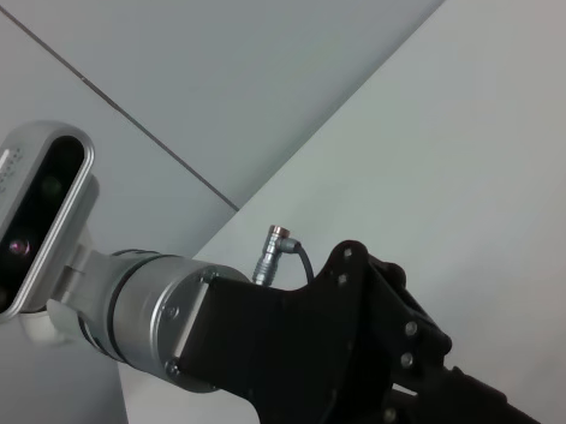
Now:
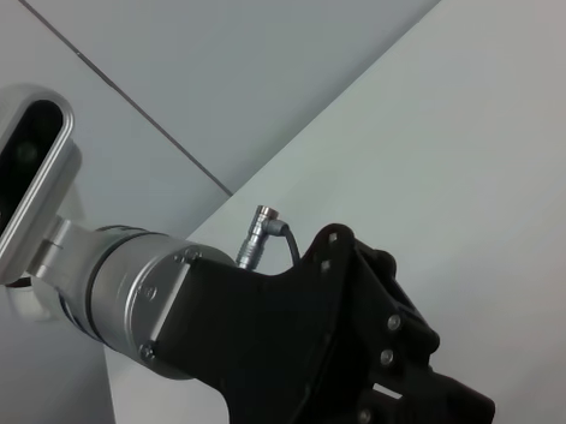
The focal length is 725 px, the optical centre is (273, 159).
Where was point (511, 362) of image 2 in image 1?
[520, 364]
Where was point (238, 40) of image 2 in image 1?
[238, 57]
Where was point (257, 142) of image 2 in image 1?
[261, 157]
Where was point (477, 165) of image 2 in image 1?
[479, 171]
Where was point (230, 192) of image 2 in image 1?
[236, 208]
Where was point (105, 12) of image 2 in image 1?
[106, 37]
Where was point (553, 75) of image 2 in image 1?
[549, 79]
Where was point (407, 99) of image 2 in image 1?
[407, 108]
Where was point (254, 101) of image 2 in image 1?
[256, 117]
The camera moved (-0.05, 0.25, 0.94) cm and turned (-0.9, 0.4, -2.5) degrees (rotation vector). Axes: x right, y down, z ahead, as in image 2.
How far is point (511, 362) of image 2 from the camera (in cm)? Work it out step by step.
In image 1: (520, 364)
Lens distortion: small
Corrected for the turn = (520, 364) rotated by (0.9, -0.4, 2.5) degrees = (504, 362)
Disparity in x = 504 - 511 = -7 px, too small to triangulate
Depth: about 42.0 cm
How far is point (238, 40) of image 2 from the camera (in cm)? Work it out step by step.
In image 1: (238, 57)
Lens distortion: small
Corrected for the turn = (238, 57) rotated by (0.9, -0.4, 2.5) degrees = (238, 44)
Disparity in y = 44 - 40 = 4 px, too small to triangulate
Depth: about 72.0 cm
